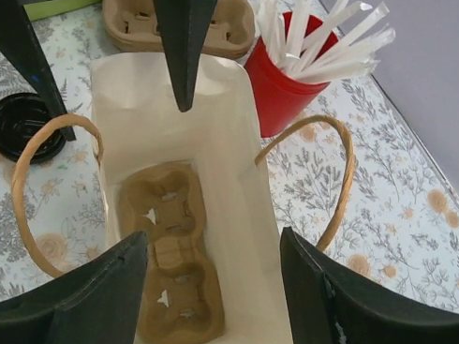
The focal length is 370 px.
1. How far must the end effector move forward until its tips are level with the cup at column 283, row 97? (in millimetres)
Around 303 mm to go.
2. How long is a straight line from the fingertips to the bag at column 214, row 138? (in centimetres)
Looks like 21.3 cm.
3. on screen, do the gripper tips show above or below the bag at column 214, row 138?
The gripper tips appear below the bag at column 214, row 138 in the image.
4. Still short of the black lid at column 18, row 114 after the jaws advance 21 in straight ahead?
No.
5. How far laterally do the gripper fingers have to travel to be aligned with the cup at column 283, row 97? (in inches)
Best guess: 3.2 in to the right.
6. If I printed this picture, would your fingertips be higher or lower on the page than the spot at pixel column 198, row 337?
In the picture, the fingertips appear higher than the spot at pixel column 198, row 337.
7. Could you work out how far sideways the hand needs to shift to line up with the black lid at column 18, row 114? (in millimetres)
Maybe 251 mm to the left.
